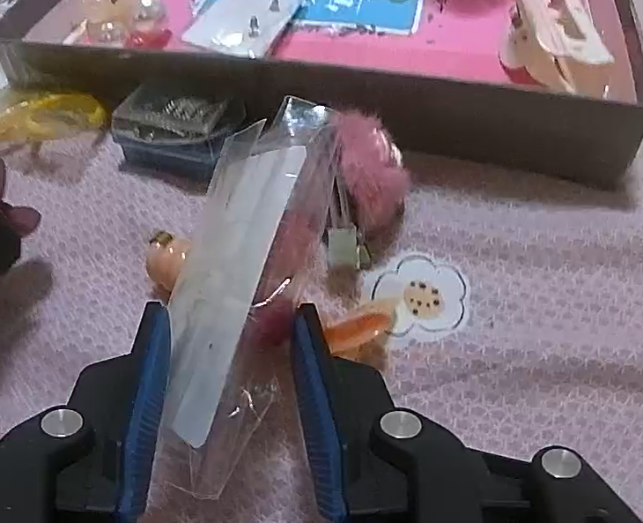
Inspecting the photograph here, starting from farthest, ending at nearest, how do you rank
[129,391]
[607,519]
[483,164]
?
[483,164] → [129,391] → [607,519]

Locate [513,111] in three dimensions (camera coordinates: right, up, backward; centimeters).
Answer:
(6.7, 4.8, -17.1)

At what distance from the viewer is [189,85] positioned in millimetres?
200

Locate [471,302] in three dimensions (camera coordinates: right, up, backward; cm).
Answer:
(4.6, -1.3, -16.3)

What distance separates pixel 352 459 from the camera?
0.080 meters

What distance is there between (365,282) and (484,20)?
0.157 metres

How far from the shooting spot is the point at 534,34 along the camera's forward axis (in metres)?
0.195

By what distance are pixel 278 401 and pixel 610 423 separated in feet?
0.310

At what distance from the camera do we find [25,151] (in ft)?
0.708

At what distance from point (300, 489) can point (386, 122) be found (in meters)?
0.127

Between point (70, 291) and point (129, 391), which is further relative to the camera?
point (70, 291)

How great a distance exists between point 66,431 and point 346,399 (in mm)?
47

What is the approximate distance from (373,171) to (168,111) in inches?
3.40

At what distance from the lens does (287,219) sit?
0.115 m

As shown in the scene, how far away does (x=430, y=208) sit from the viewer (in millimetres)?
186

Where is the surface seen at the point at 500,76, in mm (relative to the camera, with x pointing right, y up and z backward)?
(82, 79, -221)

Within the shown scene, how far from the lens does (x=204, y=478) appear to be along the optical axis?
12.4 centimetres

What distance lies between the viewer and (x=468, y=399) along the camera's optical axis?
0.144 meters

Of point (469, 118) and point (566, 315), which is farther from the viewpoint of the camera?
point (469, 118)

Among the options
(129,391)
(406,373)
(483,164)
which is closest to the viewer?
(129,391)

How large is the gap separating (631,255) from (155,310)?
0.492ft

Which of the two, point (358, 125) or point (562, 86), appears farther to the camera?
point (562, 86)

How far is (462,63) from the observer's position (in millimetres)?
228
